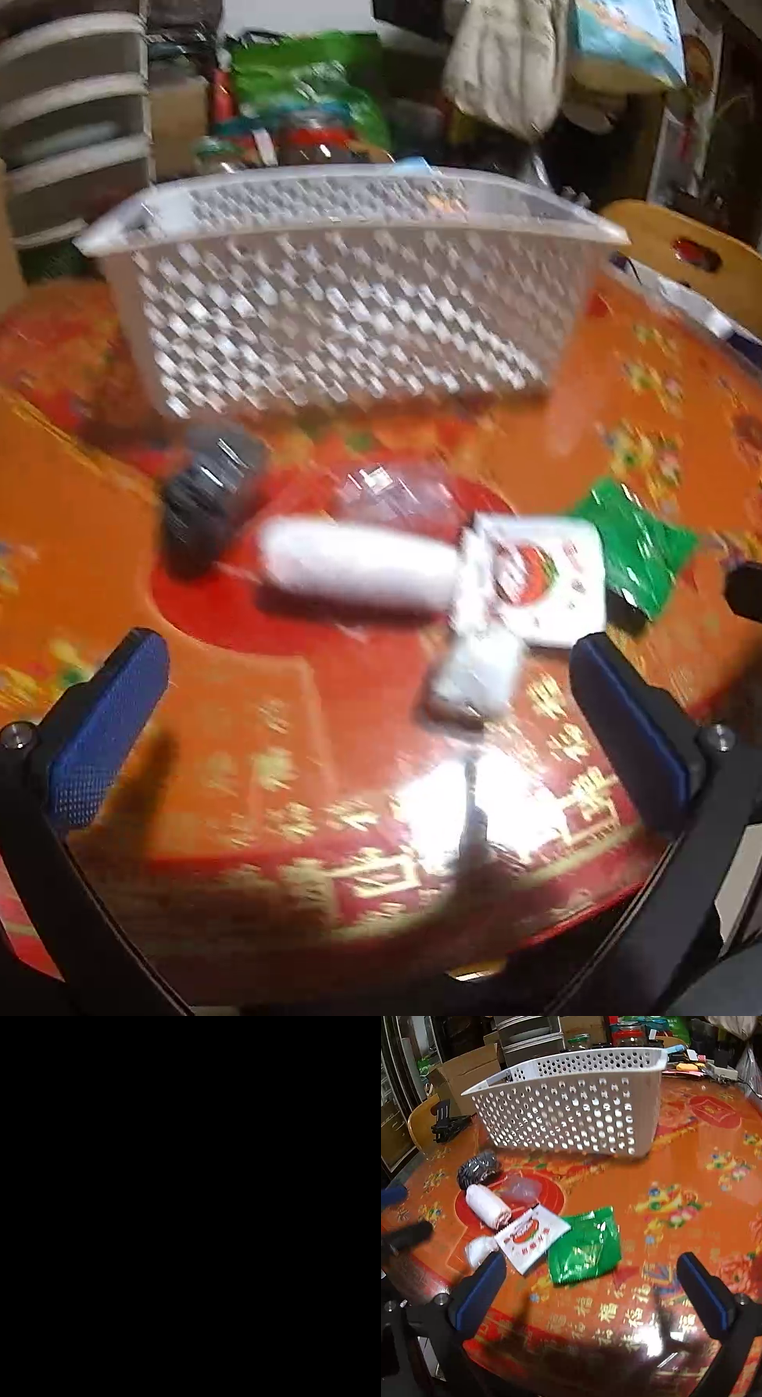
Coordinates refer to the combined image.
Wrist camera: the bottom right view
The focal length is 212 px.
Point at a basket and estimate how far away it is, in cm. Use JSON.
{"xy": [570, 1108], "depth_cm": 23.0}
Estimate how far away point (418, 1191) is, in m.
0.30
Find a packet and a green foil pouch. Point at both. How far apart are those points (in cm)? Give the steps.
Packet: pixel (532, 1235), depth ≈ 19.3 cm
Green foil pouch: pixel (585, 1247), depth ≈ 17.3 cm
Difference in the image plane ≈ 5.2 cm
Depth difference = 19.3 - 17.3 = 2.0 cm
Total distance = √(difference in the image plane² + depth difference²) = √(5.2² + 2.0²) = 5.6 cm
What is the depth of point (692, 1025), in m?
0.77
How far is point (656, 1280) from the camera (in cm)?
15.8
